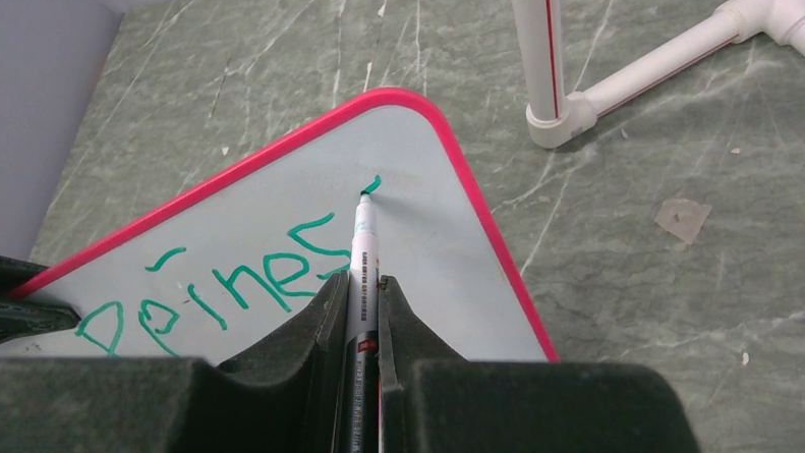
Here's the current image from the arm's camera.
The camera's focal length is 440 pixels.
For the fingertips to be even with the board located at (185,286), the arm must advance 34 mm.
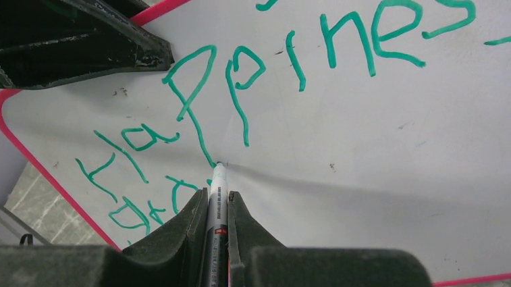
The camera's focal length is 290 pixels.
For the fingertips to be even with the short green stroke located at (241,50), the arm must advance 62 mm.
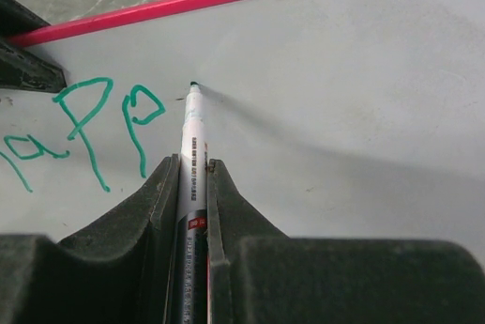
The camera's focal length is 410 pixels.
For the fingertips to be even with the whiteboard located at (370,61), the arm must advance 42 mm.
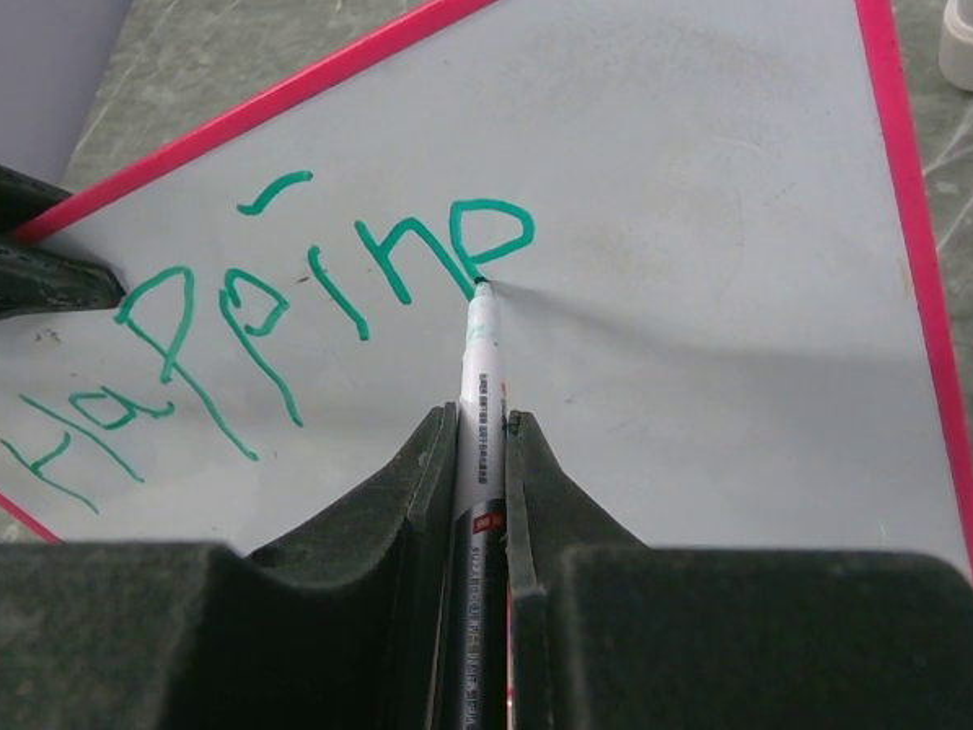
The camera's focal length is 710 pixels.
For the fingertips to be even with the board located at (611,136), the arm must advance 53 mm.
